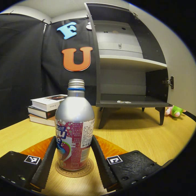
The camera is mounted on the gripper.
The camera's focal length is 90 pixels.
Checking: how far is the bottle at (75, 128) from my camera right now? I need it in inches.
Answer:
around 3.8 inches
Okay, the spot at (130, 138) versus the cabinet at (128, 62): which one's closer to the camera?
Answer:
the spot at (130, 138)
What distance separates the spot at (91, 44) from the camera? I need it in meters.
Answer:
around 0.726 meters
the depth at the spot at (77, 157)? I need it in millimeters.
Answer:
around 100 millimeters
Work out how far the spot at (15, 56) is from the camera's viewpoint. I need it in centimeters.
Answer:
around 43.9 centimeters
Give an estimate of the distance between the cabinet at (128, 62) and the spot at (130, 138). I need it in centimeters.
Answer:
around 35.3 centimeters
